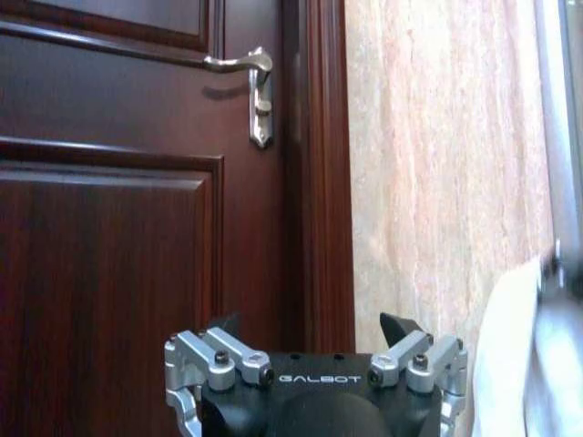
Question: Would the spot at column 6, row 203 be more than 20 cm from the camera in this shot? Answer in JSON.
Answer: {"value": true}

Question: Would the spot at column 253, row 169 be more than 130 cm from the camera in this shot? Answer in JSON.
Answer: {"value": false}

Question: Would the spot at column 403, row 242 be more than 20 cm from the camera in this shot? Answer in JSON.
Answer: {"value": true}

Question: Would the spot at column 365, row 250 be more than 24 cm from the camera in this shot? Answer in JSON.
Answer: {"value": true}

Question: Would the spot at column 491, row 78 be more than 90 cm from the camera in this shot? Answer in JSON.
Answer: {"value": false}

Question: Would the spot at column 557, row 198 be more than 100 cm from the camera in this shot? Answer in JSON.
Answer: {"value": false}

